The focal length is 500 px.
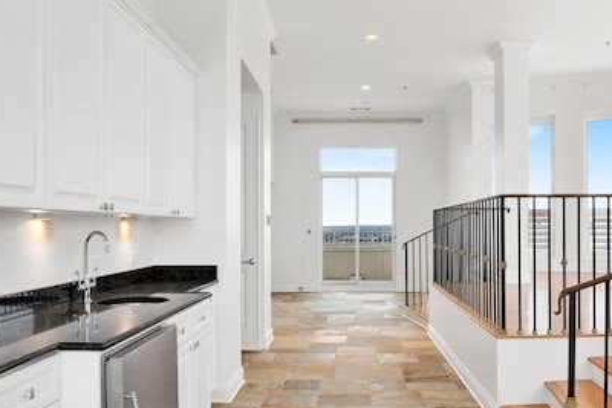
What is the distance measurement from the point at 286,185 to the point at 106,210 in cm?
756

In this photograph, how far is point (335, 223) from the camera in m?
10.2

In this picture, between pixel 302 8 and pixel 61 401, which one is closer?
pixel 61 401

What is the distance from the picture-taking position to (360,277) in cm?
1009

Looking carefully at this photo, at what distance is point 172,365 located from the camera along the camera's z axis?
7.90 ft

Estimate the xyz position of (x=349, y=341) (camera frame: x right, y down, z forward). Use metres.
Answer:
(0.52, 1.63, 5.80)

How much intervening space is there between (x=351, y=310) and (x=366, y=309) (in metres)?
0.30

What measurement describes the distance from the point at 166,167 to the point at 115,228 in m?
0.53

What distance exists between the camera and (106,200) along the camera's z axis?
2.66m

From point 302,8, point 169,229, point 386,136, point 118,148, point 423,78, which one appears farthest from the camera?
point 386,136

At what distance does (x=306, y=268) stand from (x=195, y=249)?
6307mm

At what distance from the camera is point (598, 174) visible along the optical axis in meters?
7.92

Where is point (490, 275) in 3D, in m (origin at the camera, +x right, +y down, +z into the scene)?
(1.50, 0.59, 3.95)

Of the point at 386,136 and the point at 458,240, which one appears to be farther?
the point at 386,136

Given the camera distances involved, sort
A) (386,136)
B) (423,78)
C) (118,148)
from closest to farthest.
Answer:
1. (118,148)
2. (423,78)
3. (386,136)

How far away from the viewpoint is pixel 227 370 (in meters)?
3.92

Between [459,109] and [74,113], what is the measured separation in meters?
7.42

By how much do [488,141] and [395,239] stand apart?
3019 mm

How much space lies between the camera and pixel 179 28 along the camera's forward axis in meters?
3.98

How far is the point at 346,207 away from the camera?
1017cm

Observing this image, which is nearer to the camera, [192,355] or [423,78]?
[192,355]

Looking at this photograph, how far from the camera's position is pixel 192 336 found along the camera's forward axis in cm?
289

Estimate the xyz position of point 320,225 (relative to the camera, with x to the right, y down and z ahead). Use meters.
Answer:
(0.31, 0.44, 10.12)
